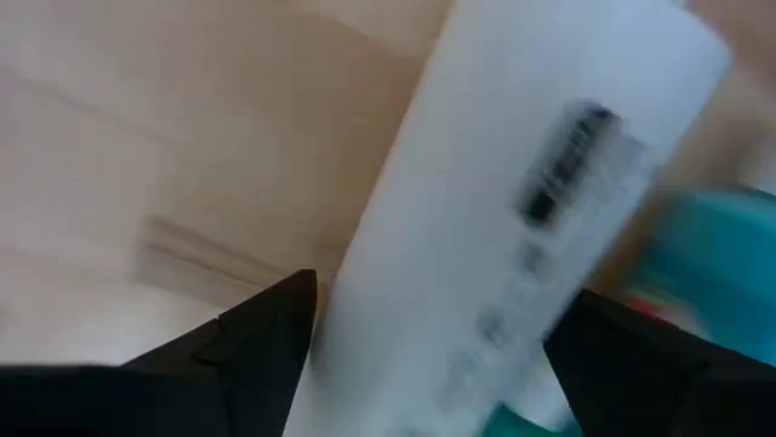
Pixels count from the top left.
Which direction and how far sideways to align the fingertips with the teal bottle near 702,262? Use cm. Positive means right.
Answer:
7.2
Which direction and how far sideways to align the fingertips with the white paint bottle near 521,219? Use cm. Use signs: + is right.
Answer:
1.2
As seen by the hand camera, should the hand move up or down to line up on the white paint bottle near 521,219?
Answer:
up
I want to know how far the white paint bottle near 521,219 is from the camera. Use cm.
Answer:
6.7
